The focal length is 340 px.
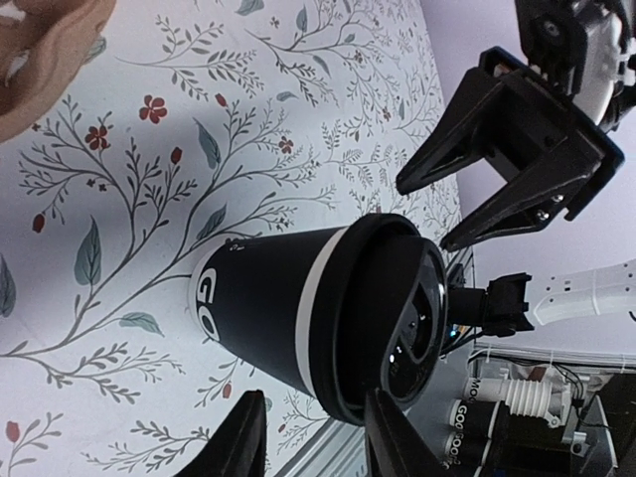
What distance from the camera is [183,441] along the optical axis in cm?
16.8

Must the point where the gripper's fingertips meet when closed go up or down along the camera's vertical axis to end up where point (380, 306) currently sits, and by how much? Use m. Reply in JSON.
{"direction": "up", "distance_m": 0.029}

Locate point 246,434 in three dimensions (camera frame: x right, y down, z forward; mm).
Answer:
(-16, 47, 69)

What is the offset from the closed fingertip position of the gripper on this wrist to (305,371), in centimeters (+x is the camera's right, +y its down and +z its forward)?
(-0.4, -0.6, 1.3)

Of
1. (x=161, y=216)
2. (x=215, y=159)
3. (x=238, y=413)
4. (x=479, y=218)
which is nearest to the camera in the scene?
(x=238, y=413)

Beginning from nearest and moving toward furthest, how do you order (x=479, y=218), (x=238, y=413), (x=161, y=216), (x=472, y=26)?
1. (x=238, y=413)
2. (x=479, y=218)
3. (x=161, y=216)
4. (x=472, y=26)

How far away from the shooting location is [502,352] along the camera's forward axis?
0.70 meters

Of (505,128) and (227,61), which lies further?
(227,61)

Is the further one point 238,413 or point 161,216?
point 161,216

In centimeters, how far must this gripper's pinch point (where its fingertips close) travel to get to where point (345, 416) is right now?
2.0

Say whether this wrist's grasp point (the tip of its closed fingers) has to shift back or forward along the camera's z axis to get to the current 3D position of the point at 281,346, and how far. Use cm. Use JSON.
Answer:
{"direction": "forward", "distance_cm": 2.3}

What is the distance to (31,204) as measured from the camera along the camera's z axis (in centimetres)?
11.3

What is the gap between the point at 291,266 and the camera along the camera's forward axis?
0.13m

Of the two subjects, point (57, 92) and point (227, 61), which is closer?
point (57, 92)

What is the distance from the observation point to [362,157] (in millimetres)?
325

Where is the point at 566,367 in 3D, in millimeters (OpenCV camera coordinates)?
(588, 311, 598)

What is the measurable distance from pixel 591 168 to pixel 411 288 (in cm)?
11.4

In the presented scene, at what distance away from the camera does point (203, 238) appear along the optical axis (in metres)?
0.19

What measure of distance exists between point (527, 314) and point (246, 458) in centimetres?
45.5

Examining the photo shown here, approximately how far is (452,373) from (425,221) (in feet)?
1.13

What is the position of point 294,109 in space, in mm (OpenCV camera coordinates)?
(-16, -95, 249)

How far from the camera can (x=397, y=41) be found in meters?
0.41

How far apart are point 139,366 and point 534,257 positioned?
720mm

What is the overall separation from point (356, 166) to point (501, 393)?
2.165ft

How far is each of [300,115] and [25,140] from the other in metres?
0.19

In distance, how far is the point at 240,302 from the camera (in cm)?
13.8

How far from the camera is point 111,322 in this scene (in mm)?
144
